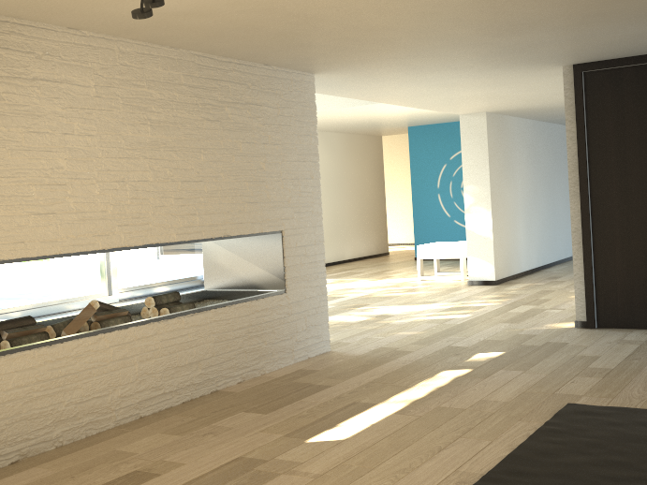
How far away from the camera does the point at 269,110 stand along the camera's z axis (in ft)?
17.5

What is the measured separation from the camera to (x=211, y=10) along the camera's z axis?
12.3 feet

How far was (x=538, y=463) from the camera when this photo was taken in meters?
3.19

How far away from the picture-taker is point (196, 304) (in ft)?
18.1

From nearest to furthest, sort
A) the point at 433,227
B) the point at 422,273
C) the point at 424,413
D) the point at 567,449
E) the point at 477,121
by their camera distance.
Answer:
the point at 567,449, the point at 424,413, the point at 477,121, the point at 422,273, the point at 433,227

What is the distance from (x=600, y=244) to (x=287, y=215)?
2.38 metres

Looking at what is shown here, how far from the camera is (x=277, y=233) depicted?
5.43 meters

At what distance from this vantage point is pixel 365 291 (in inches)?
375

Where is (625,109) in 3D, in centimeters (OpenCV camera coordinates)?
(217, -96, 597)

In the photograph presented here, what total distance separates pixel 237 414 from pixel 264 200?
1.51m

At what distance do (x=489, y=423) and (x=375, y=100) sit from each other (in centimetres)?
435

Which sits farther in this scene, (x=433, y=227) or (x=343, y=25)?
(x=433, y=227)

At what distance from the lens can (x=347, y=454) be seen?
11.4 feet

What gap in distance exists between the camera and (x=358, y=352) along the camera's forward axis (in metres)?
5.77

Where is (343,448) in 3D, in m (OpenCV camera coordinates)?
(0.08, 0.88, 3.56)

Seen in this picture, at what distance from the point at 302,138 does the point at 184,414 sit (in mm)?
2164

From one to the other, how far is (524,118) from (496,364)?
6.02 meters

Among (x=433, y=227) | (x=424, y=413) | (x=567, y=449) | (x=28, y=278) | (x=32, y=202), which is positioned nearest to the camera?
(x=567, y=449)

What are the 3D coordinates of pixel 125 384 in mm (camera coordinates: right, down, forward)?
(-996, 714, 4187)

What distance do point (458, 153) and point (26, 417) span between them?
1033 centimetres

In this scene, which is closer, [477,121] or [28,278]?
[28,278]

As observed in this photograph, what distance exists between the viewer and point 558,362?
5.06 m
